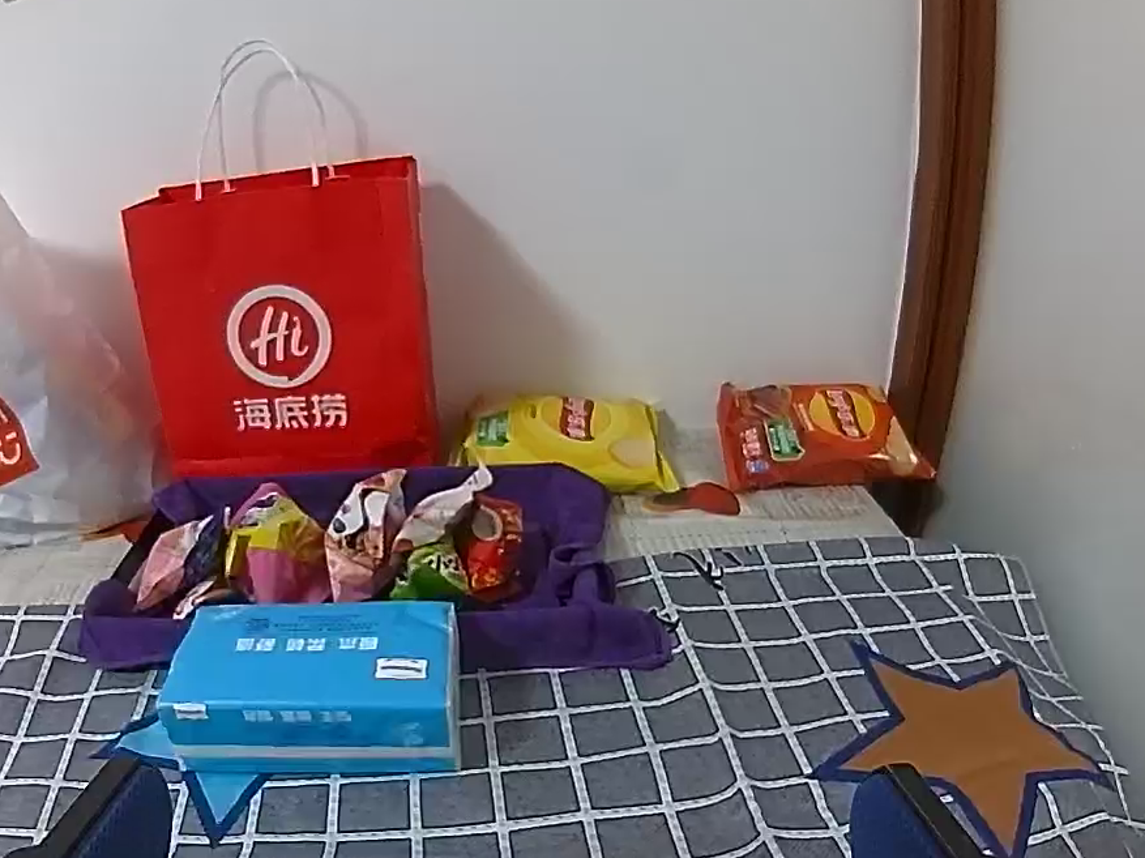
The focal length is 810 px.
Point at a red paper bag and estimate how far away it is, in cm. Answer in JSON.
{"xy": [282, 291], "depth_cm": 57.2}
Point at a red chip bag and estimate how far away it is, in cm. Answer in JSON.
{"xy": [782, 432], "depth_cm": 68.6}
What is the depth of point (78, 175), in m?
0.594
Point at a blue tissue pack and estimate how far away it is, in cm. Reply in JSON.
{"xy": [340, 686], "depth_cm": 39.3}
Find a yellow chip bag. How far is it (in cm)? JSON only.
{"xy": [609, 439], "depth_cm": 68.0}
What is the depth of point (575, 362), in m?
0.731
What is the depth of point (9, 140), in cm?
56.4
